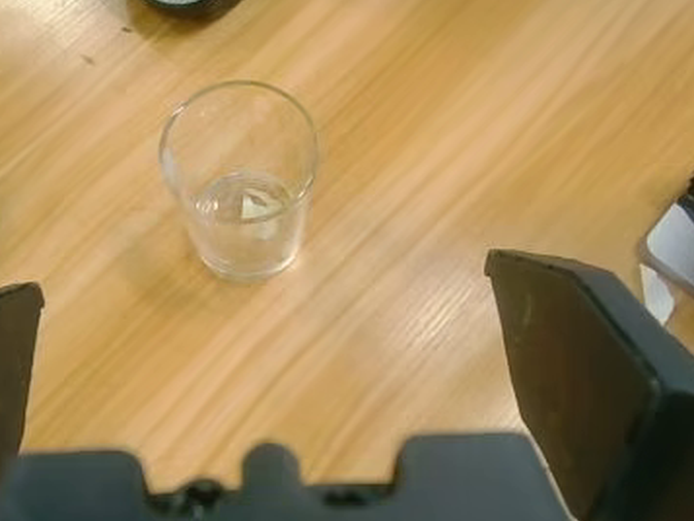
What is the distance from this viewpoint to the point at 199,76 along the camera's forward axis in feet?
1.22

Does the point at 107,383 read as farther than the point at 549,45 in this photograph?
No

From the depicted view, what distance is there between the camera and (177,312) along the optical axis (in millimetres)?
314

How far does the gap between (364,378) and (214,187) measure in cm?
13.9

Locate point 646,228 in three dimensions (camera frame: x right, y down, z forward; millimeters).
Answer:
(171, -17, 365)

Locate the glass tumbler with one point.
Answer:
[238,179]

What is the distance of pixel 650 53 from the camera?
0.41 m

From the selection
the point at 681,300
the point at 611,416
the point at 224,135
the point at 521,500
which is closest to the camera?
the point at 521,500

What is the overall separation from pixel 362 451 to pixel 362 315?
0.07 m

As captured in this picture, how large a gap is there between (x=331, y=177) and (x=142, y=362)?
0.15 metres

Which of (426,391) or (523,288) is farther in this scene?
(426,391)

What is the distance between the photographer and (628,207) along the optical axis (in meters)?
0.37

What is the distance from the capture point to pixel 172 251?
1.071 ft

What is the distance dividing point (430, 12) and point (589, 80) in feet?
0.36

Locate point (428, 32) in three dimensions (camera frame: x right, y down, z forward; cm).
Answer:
(5.0, -14.5, 39.9)

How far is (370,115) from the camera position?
373 mm

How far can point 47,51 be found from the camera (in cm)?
36.5

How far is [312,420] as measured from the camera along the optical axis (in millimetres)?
302
